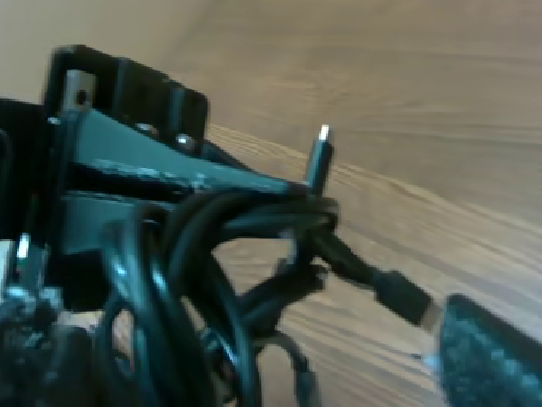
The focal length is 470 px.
Query: Ignoring left-right and up-down, how far ahead of the fingers along the tool axis is the small plug at (407, 299)?
Result: about 2.8 inches
Query: right of the claw: the small plug at (407, 299)? True or false?
Result: true
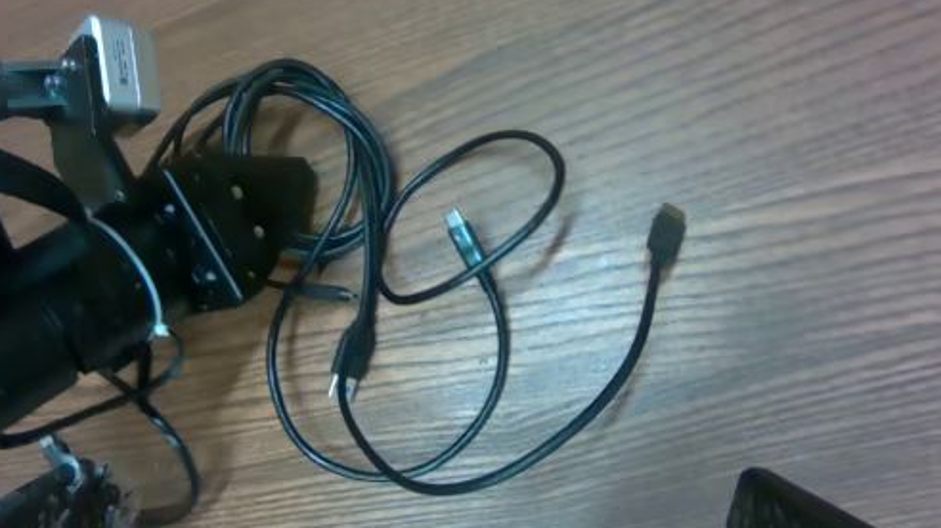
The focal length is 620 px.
Query: Ignoring left-right and up-down, how far ahead of the fingers along the tool axis is the free plugs at (668, 220)?
Result: about 8.3 inches
Query: right of the claw: the free plugs at (668, 220)? True or false?
Result: true
